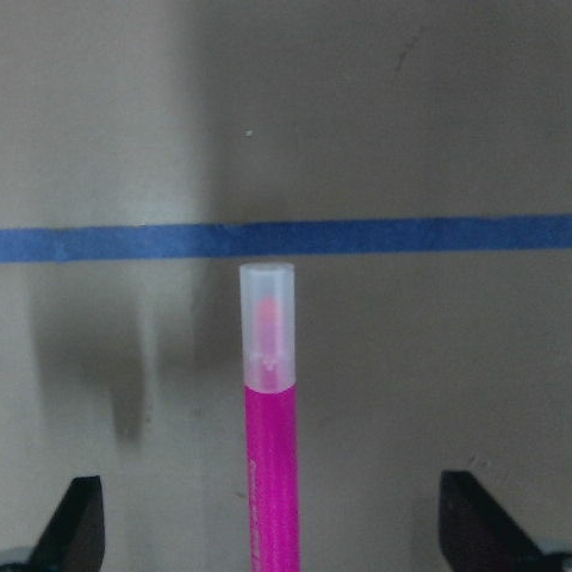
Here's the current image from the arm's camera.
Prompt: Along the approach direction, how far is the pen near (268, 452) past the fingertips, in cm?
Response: 0.7 cm

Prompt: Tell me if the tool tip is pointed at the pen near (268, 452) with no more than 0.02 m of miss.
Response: yes

